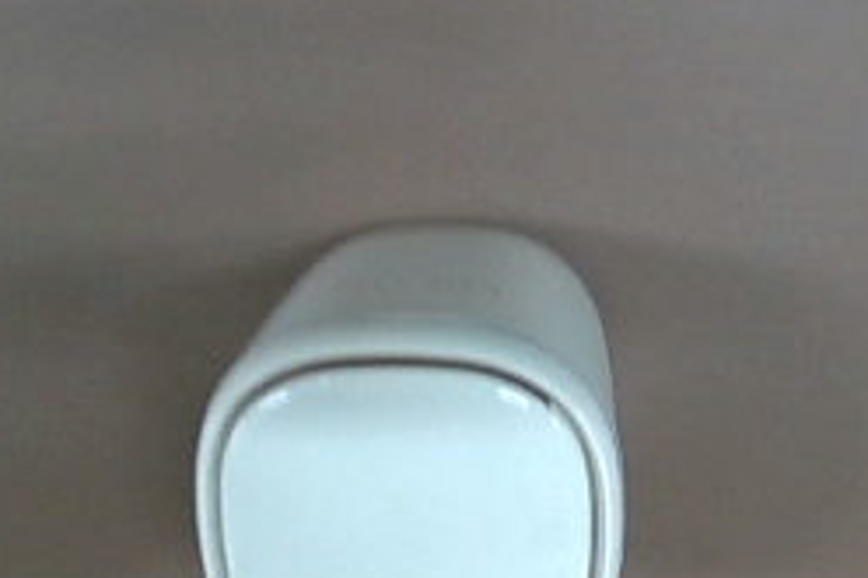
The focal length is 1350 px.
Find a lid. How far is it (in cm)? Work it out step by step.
Location: (411, 520)
Endpoints: (218, 535), (596, 535)
Span in pixels = 596 − 218 = 378 px
Real span ≈ 11.8 cm
Depth = focal length × real span ÷ span in pixels = 1350 × 11.8 ÷ 378 = 42.1 cm
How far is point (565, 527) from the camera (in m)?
0.42
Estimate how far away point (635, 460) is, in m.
0.56
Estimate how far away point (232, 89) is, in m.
0.51
